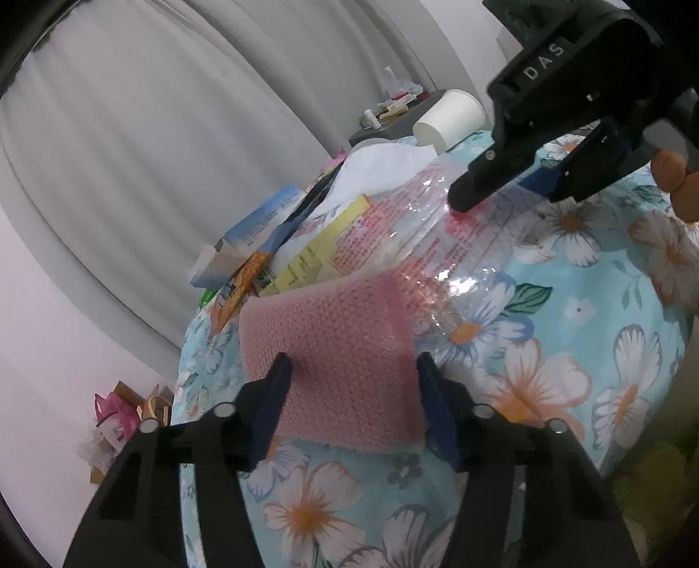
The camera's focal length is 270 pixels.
<question>Next, the distance between the floral tablecloth at (x=568, y=332) and the floral cloth at (x=546, y=306). Roughly is fine.</question>
<answer>2 cm</answer>
<question>What's the camera's distance to the floral tablecloth at (x=568, y=332)? Roughly is fine.</question>
<answer>9 cm</answer>
<question>Tell me the distance between the camera and the spot at pixel (x=158, y=390). Roughly is fine.</question>
<answer>81 cm</answer>
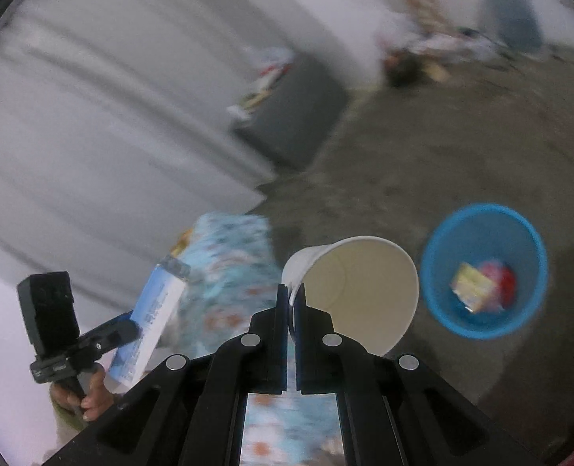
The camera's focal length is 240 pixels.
<question>Next, the distance between the grey cabinet at (x=291, y=111) and the white paper cup at (x=359, y=289). Roughly is fine.</question>
<answer>104 cm</answer>
<question>What's the camera's distance to the spot at pixel (x=483, y=114)? Roughly is fine.</question>
<answer>57 cm</answer>
<question>Tell me the distance between the camera and the white paper cup at (x=359, y=289). Roughly is fine.</question>
<answer>16 cm</answer>
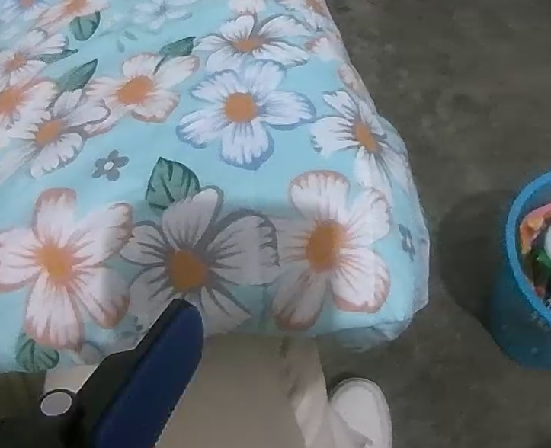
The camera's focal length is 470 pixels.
<question>Next, the distance between the spot at pixel (x=104, y=341) and the grey concrete floor at (x=533, y=72). Roughly is fine.</question>
<answer>102 cm</answer>
<question>What's the camera's distance to the grey concrete floor at (x=533, y=72)? Roughly is fine.</question>
<answer>88 cm</answer>
<question>Tell me the distance between the camera and the spot at pixel (x=299, y=27). Roughly is fine.</question>
<answer>28 cm</answer>
